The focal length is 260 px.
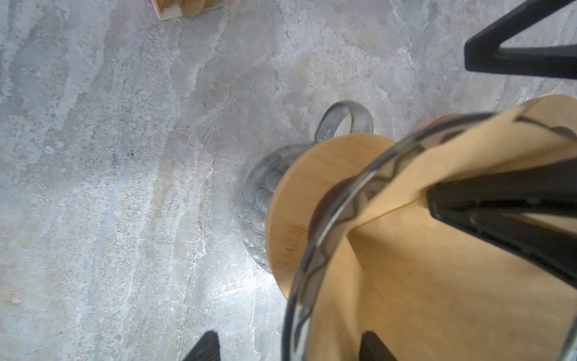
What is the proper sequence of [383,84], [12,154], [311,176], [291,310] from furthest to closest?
1. [383,84]
2. [12,154]
3. [311,176]
4. [291,310]

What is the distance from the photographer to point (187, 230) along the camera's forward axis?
0.217m

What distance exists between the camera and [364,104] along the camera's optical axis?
0.821ft

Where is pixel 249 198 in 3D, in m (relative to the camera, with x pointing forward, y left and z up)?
(0.225, 0.034, -0.016)

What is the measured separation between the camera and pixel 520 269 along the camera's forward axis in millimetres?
95

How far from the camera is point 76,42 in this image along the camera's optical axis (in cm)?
19.0

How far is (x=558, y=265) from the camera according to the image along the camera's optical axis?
0.253ft

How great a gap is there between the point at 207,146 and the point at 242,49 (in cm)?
8.0

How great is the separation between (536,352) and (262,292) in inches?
7.54

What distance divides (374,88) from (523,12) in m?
0.134

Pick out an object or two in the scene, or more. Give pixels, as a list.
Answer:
- grey glass cup [260, 196]
- brown paper coffee filter [447, 299]

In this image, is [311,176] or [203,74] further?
[203,74]

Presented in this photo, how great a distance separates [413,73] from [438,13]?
0.060m

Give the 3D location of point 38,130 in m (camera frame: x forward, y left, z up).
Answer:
(0.187, 0.178, 0.033)

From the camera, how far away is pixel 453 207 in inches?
3.65

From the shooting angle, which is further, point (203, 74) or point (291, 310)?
point (203, 74)

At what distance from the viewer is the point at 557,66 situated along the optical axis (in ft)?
0.424

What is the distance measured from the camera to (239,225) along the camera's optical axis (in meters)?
0.227
